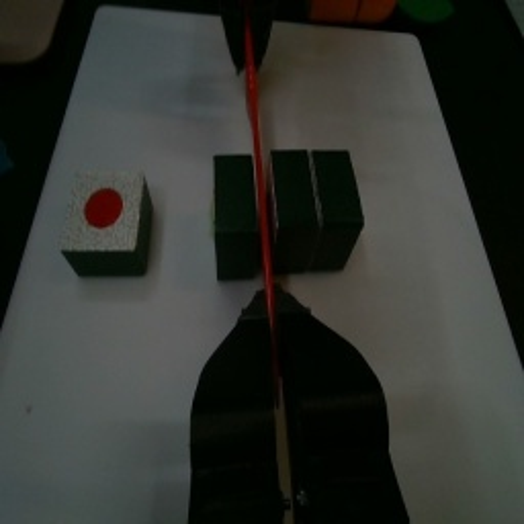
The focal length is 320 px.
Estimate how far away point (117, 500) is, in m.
0.14
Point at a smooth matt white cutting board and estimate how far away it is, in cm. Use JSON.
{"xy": [99, 377], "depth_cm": 15.4}
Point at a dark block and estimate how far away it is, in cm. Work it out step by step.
Location: (238, 250)
Edge pixels: (215, 217), (256, 217)
Size in pixels = 256 - 215 = 41 px
Actual size ≈ 1.9 cm
Depth = focal length × actual size / size in pixels = 320 × 1.9 / 41 = 14.8 cm
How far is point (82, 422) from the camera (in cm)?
14.7
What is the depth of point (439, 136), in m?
0.23
